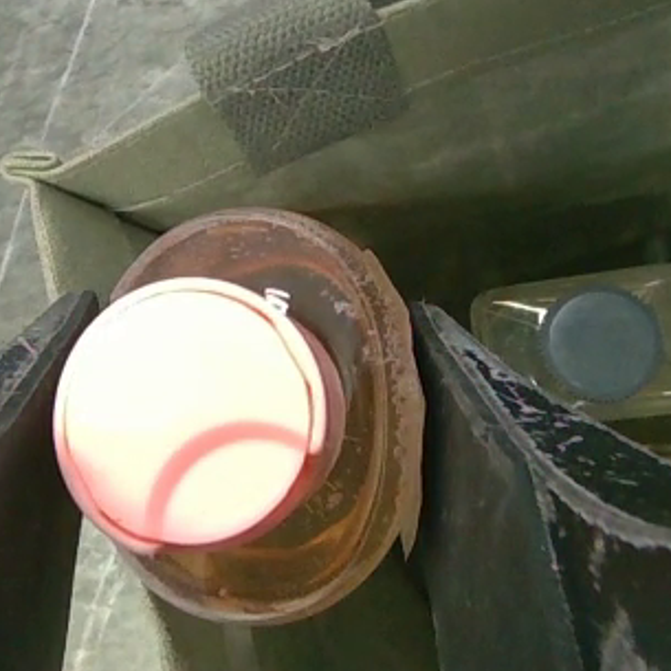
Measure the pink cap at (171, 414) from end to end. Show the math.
Actual span ≈ 3.2 cm
Endpoints: (53, 424), (325, 402)
Span in the image = sqrt((325 - 53)^2 + (424 - 402)^2) = 273 px
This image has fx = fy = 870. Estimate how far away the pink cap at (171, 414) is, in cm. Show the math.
Distance from the camera = focal length * actual span / span in the image = 870 * 3.2 / 273 = 10.2 cm
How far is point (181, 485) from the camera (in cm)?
9.4
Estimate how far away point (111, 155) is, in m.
0.18
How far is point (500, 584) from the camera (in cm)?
8.9
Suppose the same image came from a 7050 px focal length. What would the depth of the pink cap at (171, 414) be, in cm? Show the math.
Distance from the camera = focal length * actual span / span in the image = 7050 * 3.2 / 273 = 82.6 cm
